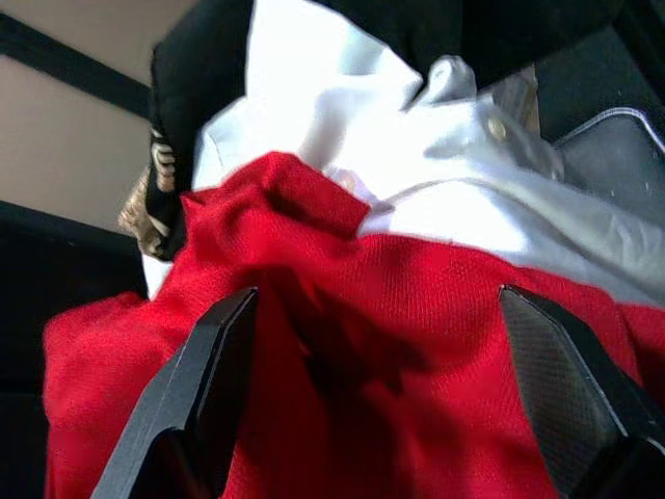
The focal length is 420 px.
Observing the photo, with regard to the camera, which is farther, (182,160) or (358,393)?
(182,160)

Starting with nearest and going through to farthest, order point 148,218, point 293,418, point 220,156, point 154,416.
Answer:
point 154,416 < point 293,418 < point 220,156 < point 148,218

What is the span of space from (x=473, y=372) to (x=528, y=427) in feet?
0.057

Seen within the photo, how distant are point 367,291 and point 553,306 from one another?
0.046 metres

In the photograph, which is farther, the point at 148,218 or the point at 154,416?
the point at 148,218

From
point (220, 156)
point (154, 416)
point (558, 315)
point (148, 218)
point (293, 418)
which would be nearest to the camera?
point (154, 416)

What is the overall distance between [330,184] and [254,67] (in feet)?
0.276

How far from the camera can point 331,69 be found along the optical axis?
0.178 meters

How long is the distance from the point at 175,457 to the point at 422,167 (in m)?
0.120

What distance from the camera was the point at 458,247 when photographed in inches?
4.73

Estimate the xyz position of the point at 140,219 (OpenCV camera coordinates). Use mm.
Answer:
(-131, -15, 284)

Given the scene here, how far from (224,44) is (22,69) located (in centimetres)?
61.5

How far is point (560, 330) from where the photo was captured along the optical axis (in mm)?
84

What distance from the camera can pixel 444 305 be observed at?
0.114 m

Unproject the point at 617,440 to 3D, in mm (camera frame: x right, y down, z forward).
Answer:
(45, 31, 65)

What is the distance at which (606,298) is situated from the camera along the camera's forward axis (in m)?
0.109

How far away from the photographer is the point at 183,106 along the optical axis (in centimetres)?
23.4

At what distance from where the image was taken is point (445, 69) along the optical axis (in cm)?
17.5

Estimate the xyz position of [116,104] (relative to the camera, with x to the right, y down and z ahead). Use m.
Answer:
(-0.371, -0.237, 0.718)

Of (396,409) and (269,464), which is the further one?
(396,409)

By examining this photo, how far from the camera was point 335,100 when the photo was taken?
182 millimetres

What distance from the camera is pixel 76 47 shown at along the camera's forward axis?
2.232ft
